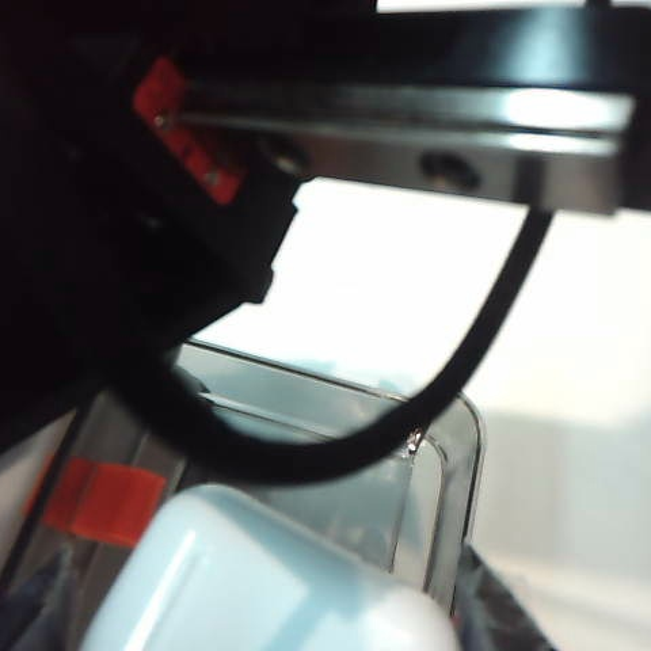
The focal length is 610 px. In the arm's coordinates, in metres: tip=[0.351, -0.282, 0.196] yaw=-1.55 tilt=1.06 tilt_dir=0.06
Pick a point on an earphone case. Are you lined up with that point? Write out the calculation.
Earphone case: pixel (267, 590)
Where the gripper would land, going straight down: (274, 585)
Gap right in the picture ≈ -0.002 m
Gap up in the picture ≈ -0.001 m
Picture right, in the arm's axes = (cos(yaw), sin(yaw)) = (cos(-1.55), sin(-1.55)) = (0.021, -1.000)
Picture up, in the arm's axes = (-sin(yaw), cos(yaw)) = (1.000, 0.021)
Move = gap right * picture right + gap up * picture up = -0.002 * (0.021, -1.000) + (-0.001) * (1.000, 0.021) = (-0.001, 0.002) m
Goal = tip + move = (0.351, -0.282) + (-0.001, 0.002) = (0.350, -0.280) m
Distance to move = sqrt((-0.001)^2 + 0.002^2) = 0.002 m
Lined up (within 0.02 m)? 0.002 < 0.02, so yes
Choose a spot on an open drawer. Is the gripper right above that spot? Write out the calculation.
Open drawer: pixel (429, 463)
Where the gripper would land, going straight down: (274, 585)
Gap right in the picture ≈ 0.044 m
Gap up in the picture ≈ 0.073 m
Picture right, in the arm's axes = (cos(yaw), sin(yaw)) = (cos(-1.55), sin(-1.55)) = (0.021, -1.000)
Picture up, in the arm's axes = (-sin(yaw), cos(yaw)) = (1.000, 0.021)
Move = gap right * picture right + gap up * picture up = 0.044 * (0.021, -1.000) + 0.073 * (1.000, 0.021) = (0.074, -0.042) m
Goal = tip + move = (0.351, -0.282) + (0.074, -0.042) = (0.425, -0.324) m
Distance to move = sqrt(0.074^2 + (-0.042)^2) = 0.085 m
Lined up (within 0.02 m)? 0.085 >= 0.02, so no
